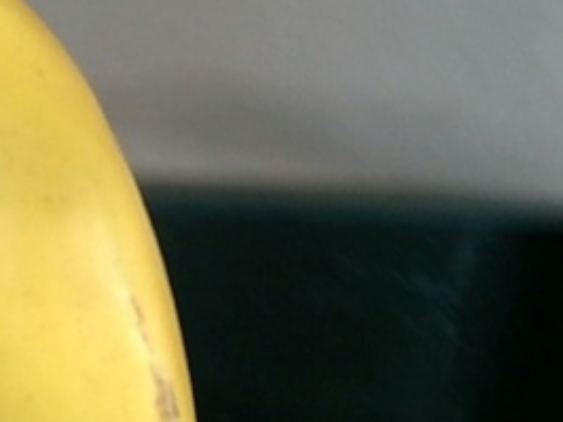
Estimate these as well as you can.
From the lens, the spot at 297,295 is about 37 cm away.
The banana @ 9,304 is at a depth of 11 cm.
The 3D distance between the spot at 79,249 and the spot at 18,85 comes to 2 cm.
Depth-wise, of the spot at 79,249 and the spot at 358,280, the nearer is the spot at 79,249.
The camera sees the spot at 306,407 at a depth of 38 cm.
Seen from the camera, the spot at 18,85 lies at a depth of 11 cm.
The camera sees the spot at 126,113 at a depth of 35 cm.
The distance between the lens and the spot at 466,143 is 37 cm.
